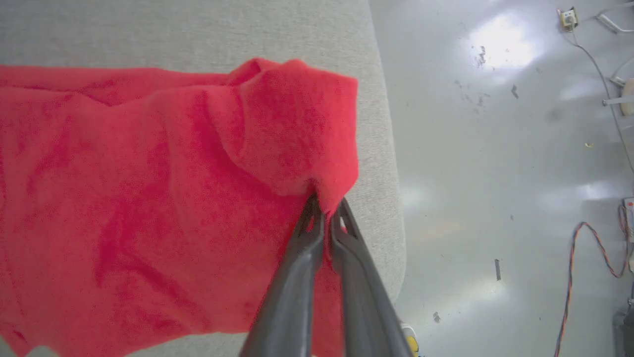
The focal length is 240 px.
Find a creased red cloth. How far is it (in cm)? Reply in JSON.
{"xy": [166, 164], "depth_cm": 12.0}
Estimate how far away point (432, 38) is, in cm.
90.5
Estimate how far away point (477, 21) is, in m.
1.00
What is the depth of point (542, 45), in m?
1.16
